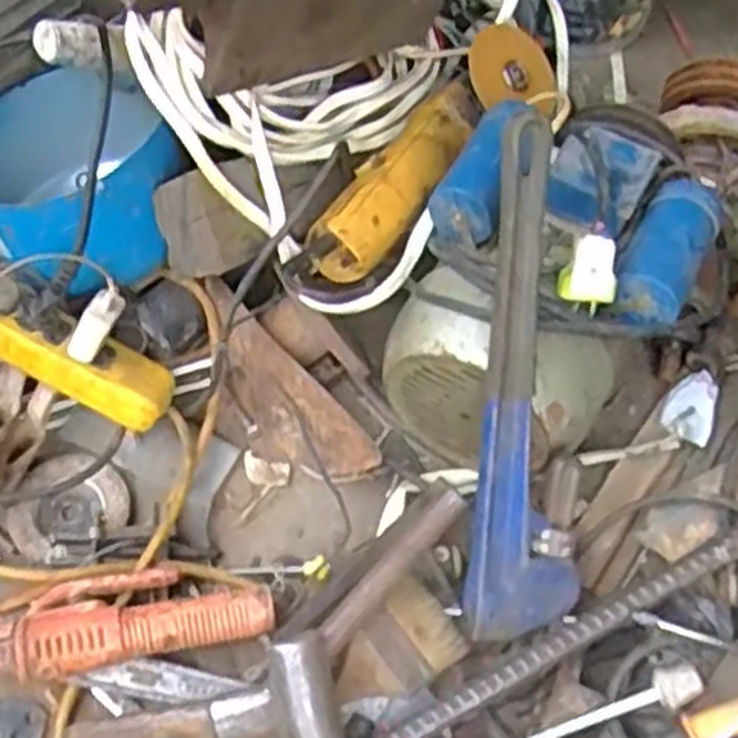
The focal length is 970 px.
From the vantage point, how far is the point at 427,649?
0.720m

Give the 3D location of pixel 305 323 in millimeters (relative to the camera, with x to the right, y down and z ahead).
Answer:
(-55, -39, 824)

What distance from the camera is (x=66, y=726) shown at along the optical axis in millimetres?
706

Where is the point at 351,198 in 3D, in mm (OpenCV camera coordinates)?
(-15, -138, 777)

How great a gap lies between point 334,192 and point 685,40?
631 millimetres

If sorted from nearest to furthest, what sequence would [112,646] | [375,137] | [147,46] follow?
1. [112,646]
2. [147,46]
3. [375,137]

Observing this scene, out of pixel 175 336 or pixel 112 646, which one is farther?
pixel 175 336

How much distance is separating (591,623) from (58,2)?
69.3 cm

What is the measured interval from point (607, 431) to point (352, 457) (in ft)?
0.833

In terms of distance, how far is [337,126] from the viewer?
833 mm

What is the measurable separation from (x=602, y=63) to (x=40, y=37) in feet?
2.252

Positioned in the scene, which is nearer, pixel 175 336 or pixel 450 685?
pixel 450 685

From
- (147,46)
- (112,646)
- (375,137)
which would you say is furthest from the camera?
(375,137)

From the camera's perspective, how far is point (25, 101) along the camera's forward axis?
868 mm

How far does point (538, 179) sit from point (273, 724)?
0.414m

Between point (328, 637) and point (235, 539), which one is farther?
point (235, 539)

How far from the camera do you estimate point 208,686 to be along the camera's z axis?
2.350ft

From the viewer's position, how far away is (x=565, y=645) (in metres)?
0.708

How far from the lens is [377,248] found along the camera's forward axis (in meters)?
0.788

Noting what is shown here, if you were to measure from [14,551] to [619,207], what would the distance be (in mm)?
552

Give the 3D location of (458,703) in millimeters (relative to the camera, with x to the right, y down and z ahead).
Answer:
(63, 238, 696)

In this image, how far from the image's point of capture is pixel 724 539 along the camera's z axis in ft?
2.386

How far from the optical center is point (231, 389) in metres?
0.851
